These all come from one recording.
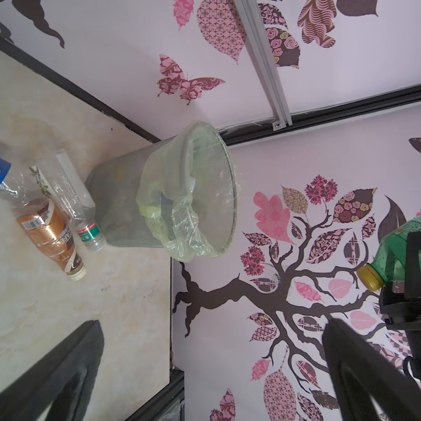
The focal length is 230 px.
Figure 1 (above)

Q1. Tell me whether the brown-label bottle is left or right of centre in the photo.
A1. Left

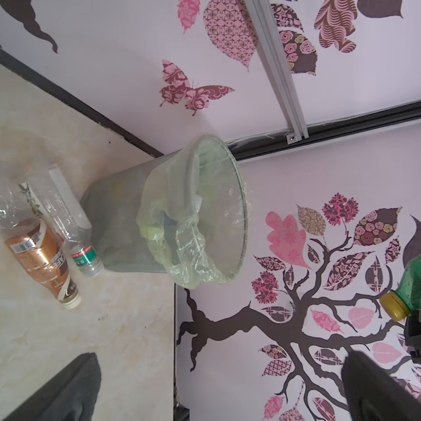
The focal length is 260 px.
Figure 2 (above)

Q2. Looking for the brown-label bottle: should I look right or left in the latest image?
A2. Left

